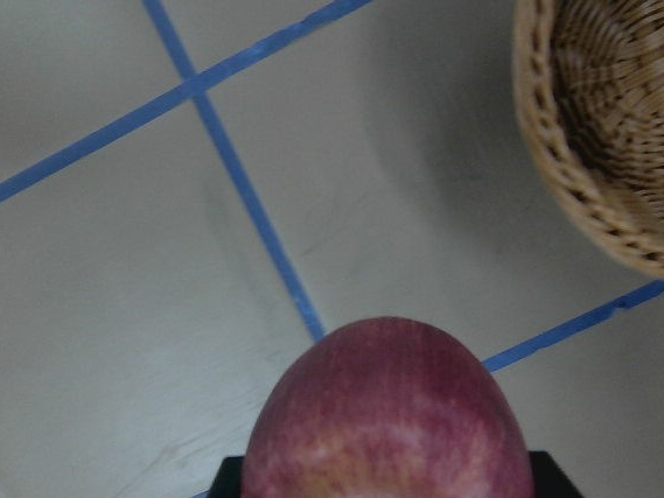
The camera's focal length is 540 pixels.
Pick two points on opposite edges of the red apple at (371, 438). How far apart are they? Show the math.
Physical size ≈ 6.5 cm
Endpoints: (251, 438), (522, 438)
Size in pixels = 522 - 251 = 271 px
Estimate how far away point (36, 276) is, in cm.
34.3
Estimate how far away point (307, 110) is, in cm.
32.4
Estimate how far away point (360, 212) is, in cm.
33.5
